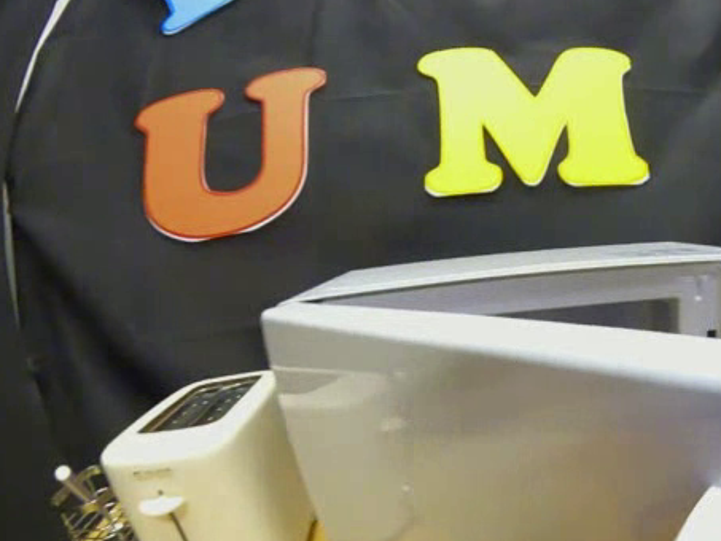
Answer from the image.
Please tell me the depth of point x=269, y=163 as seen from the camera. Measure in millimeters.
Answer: 727
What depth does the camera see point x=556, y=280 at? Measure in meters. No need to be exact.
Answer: 0.31
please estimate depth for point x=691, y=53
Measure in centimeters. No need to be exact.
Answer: 67
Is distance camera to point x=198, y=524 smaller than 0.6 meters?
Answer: yes
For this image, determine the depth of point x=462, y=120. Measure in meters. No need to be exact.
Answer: 0.71
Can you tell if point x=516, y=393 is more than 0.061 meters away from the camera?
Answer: yes
